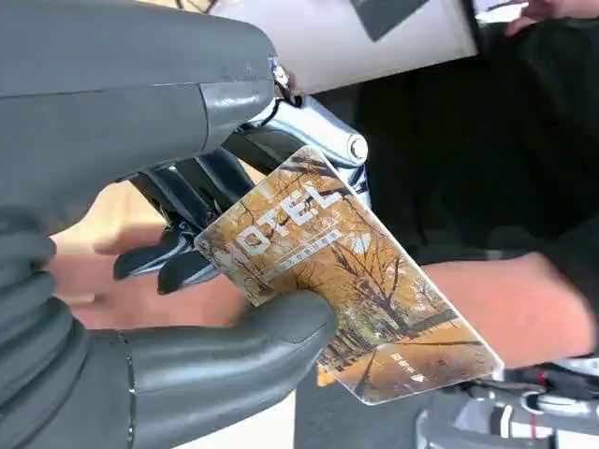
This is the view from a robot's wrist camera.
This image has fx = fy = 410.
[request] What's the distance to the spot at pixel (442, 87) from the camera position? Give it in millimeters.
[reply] 540 mm
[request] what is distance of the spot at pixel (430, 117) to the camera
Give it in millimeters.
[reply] 545 mm
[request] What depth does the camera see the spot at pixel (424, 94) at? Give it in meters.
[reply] 0.558 m
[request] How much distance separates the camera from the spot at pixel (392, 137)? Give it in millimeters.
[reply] 583 mm
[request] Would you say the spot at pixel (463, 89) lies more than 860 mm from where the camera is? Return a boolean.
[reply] False
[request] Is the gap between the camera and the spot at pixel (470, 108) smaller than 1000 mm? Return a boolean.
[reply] True
